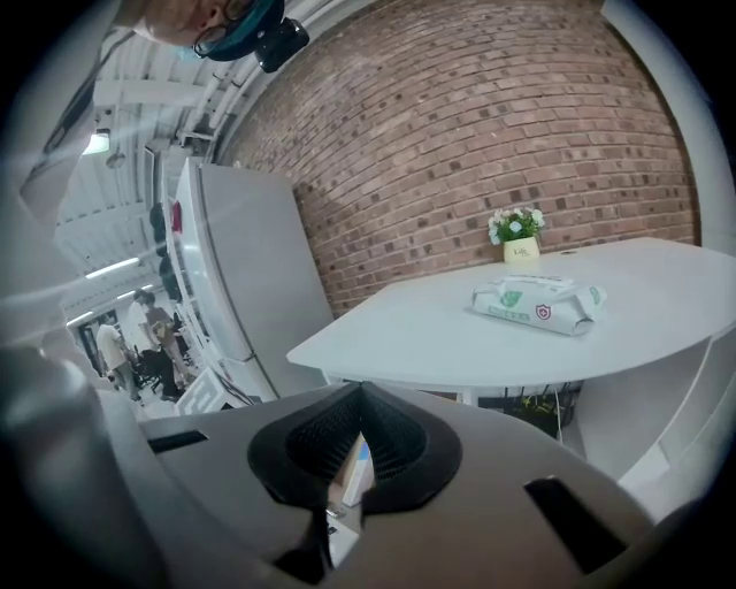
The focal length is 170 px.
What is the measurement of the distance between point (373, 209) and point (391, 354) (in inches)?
27.41

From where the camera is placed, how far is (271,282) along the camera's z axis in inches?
27.75

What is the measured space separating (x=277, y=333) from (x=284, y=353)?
0.10 m

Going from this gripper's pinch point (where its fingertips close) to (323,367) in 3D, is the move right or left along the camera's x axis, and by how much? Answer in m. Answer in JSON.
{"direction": "left", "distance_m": 0.064}

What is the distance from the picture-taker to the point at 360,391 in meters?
0.10

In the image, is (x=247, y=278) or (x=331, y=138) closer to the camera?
(x=247, y=278)

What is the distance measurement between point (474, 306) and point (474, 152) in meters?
0.64

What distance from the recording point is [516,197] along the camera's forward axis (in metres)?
0.47

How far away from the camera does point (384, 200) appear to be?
2.332ft

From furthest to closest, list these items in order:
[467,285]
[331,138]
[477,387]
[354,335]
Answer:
[331,138], [467,285], [354,335], [477,387]

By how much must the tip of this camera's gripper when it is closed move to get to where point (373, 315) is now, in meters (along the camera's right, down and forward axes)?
(0.026, 0.000, 0.345)

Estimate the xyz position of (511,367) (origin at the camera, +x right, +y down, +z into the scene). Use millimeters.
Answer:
(150, 74, 141)

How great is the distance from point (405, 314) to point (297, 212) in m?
0.84

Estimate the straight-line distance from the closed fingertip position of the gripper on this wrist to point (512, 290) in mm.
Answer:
230

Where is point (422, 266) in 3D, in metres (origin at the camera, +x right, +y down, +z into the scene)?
(0.247, -0.128, 0.731)

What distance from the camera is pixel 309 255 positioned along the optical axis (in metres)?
0.92

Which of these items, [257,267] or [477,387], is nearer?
[477,387]

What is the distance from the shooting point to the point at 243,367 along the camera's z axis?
576 mm

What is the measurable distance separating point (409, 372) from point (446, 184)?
0.70 metres

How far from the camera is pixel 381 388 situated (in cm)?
9.7

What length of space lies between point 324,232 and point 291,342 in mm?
598

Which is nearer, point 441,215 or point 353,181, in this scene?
point 441,215

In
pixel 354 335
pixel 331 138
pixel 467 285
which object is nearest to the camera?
pixel 354 335

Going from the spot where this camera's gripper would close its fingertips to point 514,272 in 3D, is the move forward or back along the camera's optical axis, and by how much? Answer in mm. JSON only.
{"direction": "forward", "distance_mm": 299}

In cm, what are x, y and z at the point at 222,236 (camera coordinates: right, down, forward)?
(-54.5, -22.5, 53.2)

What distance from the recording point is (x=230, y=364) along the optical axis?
68.5cm

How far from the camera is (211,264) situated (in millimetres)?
487
